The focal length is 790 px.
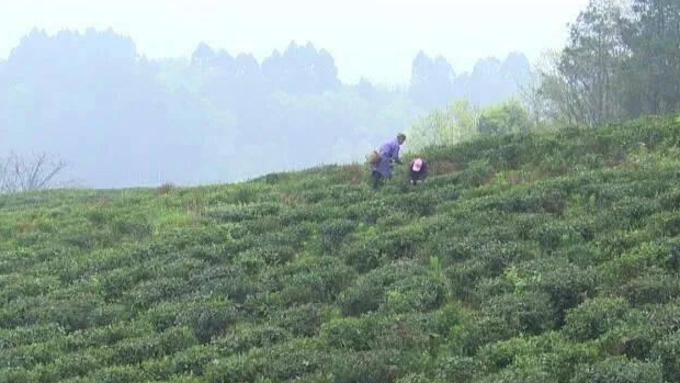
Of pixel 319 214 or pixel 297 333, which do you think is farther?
pixel 319 214

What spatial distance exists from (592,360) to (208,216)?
15.8 metres

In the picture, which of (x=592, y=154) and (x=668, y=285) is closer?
(x=668, y=285)

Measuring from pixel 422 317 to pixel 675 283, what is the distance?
177 inches

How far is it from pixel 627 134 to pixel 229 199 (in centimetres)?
1388

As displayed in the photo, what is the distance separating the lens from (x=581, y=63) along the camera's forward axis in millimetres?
65592

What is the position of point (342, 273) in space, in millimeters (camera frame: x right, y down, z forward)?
(68, 1852, 17853)

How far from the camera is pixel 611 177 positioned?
21.9m

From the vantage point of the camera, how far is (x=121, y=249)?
74.0 ft

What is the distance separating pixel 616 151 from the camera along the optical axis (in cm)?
2530

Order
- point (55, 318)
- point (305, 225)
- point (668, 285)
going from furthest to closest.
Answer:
point (305, 225)
point (55, 318)
point (668, 285)

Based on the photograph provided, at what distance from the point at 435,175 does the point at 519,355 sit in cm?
1450

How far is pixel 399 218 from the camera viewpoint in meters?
21.7

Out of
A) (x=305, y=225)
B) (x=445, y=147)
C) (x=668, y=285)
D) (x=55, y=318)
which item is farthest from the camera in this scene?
(x=445, y=147)

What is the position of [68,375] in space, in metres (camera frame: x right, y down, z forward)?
(-4.90, 3.33, 14.46)

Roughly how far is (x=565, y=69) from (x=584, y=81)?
1883 millimetres

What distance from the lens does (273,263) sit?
19857 millimetres

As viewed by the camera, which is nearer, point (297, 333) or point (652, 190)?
point (297, 333)

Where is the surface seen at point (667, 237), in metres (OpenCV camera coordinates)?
(6.88, 0.97, 16.47)

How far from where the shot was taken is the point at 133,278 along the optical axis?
19.6 metres

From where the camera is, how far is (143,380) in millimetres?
13936

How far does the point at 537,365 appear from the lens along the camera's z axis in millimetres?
11591

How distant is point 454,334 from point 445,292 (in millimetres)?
2367
